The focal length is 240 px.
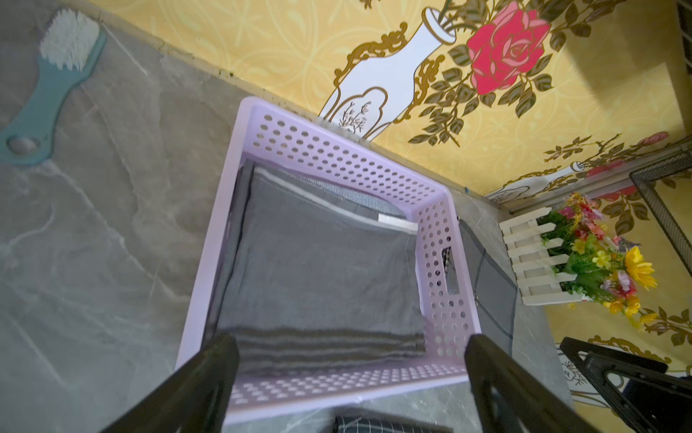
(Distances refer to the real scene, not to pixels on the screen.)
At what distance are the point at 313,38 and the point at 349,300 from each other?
0.325m

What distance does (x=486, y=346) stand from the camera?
83 millimetres

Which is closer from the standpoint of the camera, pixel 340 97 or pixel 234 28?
pixel 234 28

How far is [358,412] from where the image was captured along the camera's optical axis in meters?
0.278

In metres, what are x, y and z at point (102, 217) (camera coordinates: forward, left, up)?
(0.213, 0.216, -0.006)

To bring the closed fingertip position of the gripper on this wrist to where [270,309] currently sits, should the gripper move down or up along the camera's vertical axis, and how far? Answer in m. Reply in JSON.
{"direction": "down", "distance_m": 0.044}

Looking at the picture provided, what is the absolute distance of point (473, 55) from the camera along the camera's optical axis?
0.357 metres

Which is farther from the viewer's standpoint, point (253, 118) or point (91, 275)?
point (253, 118)

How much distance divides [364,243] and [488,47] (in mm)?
318

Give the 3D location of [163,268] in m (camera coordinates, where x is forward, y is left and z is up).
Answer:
(0.225, 0.172, -0.051)

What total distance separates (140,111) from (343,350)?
329mm

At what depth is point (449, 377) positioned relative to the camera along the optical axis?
268 millimetres

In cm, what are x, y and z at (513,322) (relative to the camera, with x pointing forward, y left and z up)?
(52.1, -35.7, -22.6)

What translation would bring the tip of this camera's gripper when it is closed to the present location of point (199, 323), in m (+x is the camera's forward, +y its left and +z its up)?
(0.064, 0.098, -0.020)

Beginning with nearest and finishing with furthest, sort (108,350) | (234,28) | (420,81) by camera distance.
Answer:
(108,350), (234,28), (420,81)

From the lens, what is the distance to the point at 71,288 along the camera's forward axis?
188 millimetres

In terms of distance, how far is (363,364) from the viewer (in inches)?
10.95

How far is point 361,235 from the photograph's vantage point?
0.343 m

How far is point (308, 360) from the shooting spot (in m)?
0.250

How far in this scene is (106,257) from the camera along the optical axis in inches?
8.08

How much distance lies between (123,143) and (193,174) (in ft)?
0.211

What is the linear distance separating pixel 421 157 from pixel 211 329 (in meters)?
0.495

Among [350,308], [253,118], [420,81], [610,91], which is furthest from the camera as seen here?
[610,91]

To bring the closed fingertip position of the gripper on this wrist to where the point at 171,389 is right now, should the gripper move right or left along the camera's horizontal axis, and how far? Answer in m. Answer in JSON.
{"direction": "left", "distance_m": 0.049}

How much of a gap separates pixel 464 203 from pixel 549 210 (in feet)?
0.655

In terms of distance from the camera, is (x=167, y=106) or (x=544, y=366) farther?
(x=544, y=366)

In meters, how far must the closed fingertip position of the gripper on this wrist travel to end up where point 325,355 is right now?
0.190
